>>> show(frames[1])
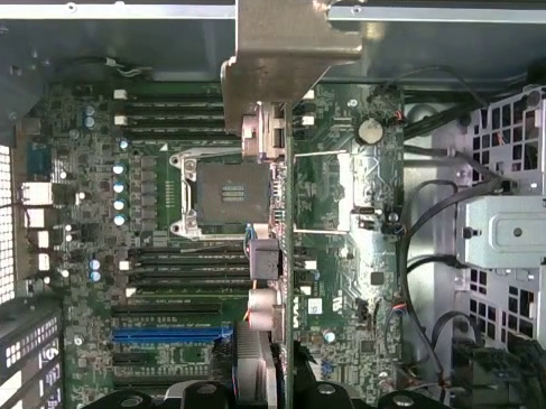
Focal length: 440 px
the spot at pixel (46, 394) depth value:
316 mm
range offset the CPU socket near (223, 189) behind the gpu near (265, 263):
231 mm
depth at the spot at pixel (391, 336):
377 mm
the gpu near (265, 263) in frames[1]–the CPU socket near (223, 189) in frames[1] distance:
236 mm
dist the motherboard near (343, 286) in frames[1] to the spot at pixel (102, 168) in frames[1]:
222 mm
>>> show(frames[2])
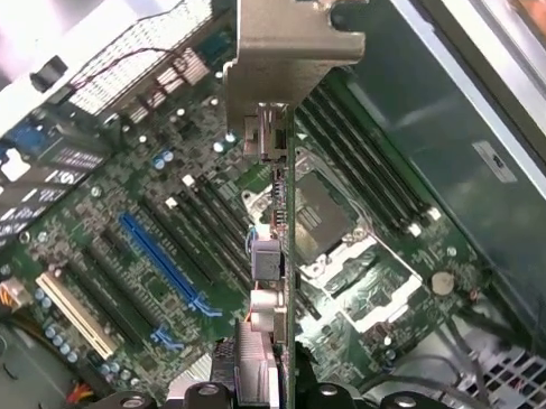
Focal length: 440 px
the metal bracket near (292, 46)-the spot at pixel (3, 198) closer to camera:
the metal bracket near (292, 46)
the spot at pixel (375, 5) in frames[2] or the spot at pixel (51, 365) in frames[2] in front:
the spot at pixel (375, 5) in frames[2]
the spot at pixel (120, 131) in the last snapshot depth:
349 mm
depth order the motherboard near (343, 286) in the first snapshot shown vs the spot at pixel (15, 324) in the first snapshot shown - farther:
the motherboard near (343, 286) in the first snapshot shown
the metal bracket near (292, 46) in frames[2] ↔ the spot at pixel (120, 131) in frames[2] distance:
294 mm
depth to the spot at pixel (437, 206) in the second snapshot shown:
375 mm
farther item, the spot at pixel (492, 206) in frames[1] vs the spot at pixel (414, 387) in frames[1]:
the spot at pixel (414, 387) in frames[1]
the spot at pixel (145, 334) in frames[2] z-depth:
357 mm
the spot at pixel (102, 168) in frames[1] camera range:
352 mm
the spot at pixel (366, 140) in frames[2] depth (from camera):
368 mm
